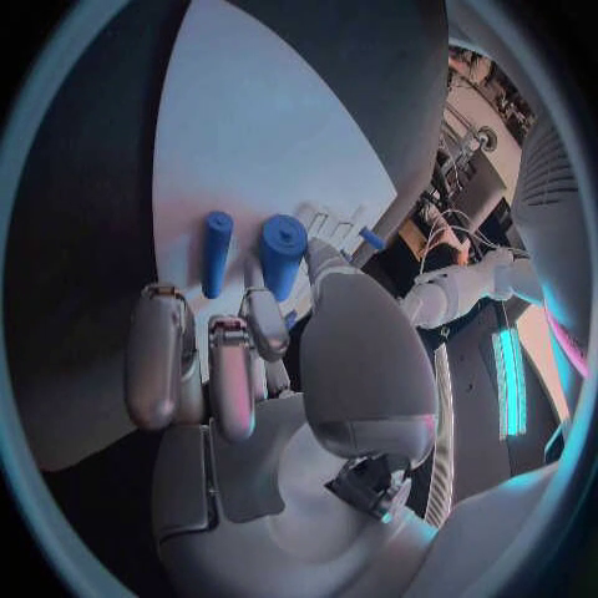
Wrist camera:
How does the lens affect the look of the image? The view is circular and strongly distorted, with dark corners and a bluish rim.
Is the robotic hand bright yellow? No, the robotic hand is grey.
Let me know the depth of the spot at (x=409, y=138). (Unit: mm) Answer in a sentence. I'd estimate 151 millimetres.
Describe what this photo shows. A grey robotic hand with several fingers reaches over a pale surface where blue cylindrical objects are standing or lying. Behind it on the right are a cluttered area with cables and a bright cyan glowing patch. The whole view is seen through a round, wide-angle lens with dark corners.
